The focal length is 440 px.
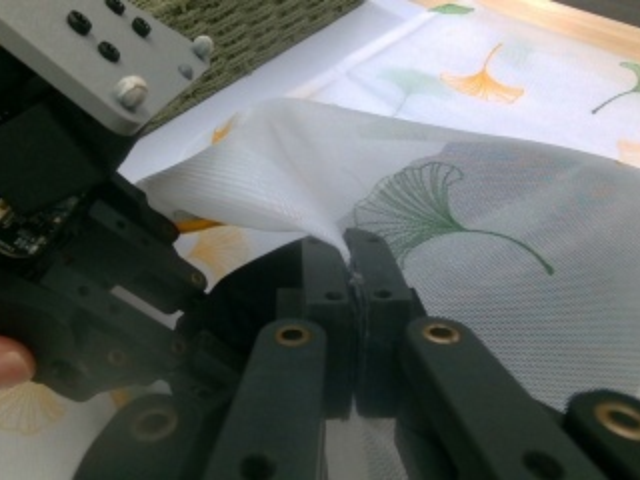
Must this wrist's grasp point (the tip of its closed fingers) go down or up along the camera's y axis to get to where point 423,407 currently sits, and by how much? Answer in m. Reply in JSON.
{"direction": "down", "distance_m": 0.020}

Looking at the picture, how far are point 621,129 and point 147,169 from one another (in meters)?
0.300

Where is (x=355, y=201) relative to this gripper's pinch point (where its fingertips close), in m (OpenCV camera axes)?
(0.012, -0.025, 0.099)

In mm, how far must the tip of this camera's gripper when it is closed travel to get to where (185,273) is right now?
71

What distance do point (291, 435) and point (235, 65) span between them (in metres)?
0.319

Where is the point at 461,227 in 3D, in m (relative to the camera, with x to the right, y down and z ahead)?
(0.068, -0.006, 0.214)

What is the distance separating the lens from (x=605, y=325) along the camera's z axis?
0.622ft

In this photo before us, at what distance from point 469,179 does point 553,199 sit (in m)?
0.041

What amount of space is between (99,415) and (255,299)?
11.7 cm

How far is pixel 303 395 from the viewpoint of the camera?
5.9 centimetres

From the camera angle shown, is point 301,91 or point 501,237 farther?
point 301,91

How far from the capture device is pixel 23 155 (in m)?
0.093

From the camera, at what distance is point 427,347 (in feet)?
0.229

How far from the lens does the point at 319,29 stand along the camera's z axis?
0.358m

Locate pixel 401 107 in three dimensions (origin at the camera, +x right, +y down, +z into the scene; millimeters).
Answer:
(55, -90, 296)

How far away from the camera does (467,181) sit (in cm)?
22.8

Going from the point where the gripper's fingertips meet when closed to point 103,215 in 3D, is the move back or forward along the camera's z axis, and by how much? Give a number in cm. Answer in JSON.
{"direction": "forward", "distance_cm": 3.0}

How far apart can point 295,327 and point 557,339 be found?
15.5cm

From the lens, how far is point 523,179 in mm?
228

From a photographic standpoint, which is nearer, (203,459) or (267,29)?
(203,459)

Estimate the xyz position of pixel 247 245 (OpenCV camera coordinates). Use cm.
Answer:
(-4.0, 0.3, 23.9)

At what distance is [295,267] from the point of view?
0.136 metres

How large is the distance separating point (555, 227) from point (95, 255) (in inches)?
7.87

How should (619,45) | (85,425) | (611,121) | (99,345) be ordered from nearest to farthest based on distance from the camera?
(99,345) < (85,425) < (611,121) < (619,45)

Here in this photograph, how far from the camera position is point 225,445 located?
51 mm

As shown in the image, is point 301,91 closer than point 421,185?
No

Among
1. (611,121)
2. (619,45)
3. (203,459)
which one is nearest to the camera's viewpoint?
(203,459)
